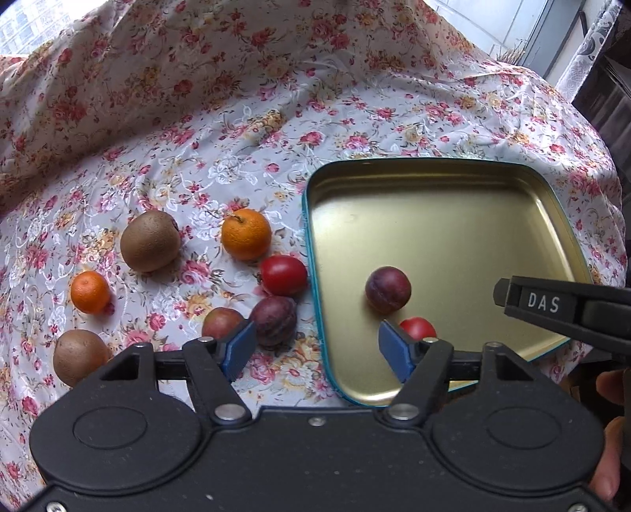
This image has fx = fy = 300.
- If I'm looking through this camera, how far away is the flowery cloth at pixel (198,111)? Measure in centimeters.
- 32.7 cm.
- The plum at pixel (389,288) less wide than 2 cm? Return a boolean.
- false
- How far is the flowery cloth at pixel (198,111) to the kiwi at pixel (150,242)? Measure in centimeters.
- They're about 21.3 cm apart.
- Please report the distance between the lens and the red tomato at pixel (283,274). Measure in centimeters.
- It's 22.2 cm away.
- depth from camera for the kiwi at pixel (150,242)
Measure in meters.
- It's about 0.212 m away.
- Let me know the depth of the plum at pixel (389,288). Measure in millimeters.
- The plum at pixel (389,288) sits about 218 mm away.
